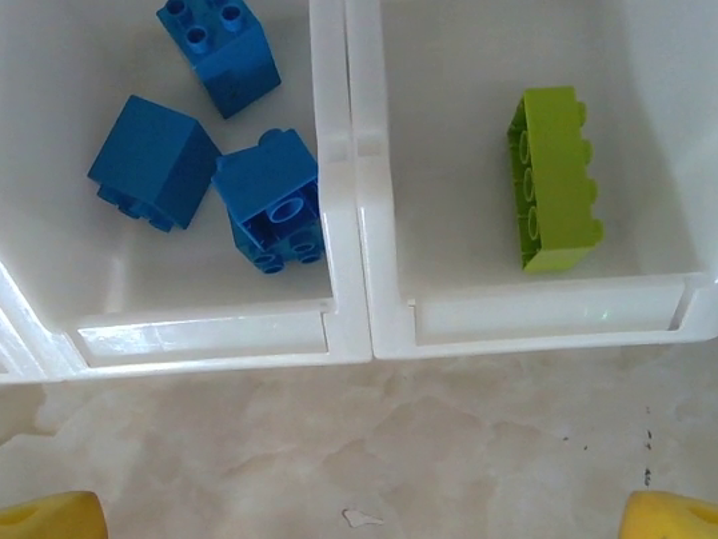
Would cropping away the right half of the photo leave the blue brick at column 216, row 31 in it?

yes

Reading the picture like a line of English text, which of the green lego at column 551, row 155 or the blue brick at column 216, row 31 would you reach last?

the green lego

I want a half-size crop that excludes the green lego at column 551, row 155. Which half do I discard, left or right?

right

